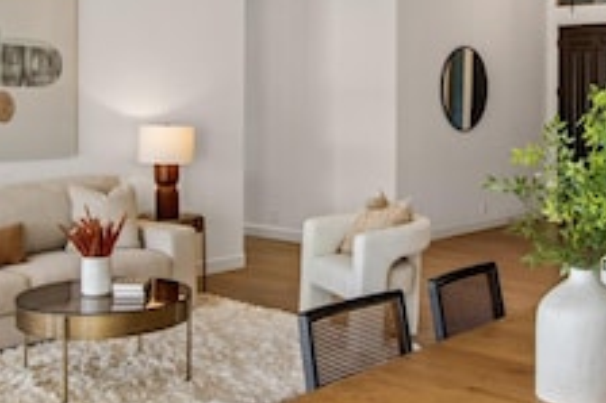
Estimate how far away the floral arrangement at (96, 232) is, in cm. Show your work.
Endpoints: (66, 230), (123, 230)
Real size ~ 26.7 cm
Apparent size = 123 - 66 = 57 px
Focal length ~ 860 px
Depth = focal length * real size / apparent size = 860 * 26.7 / 57 = 402.8 cm
